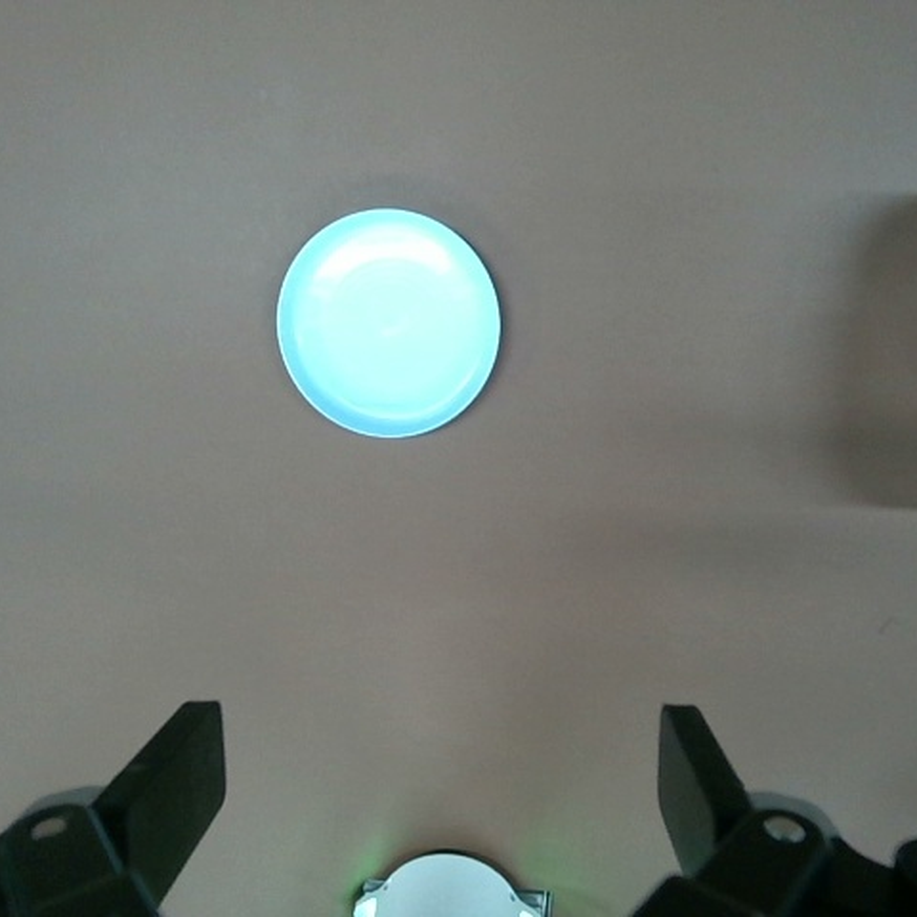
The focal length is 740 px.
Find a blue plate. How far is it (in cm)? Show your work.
Position in the image: (390, 300)
Opposite edges: (388, 209), (388, 436)
Span in pixels = 436 - 209 = 227 px
Actual span ≈ 18.4 cm
Distance = focal length × actual span / span in pixels = 740 × 18.4 / 227 = 60.0 cm
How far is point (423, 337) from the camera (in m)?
0.619
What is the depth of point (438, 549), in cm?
66.3
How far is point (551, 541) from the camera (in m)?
0.656
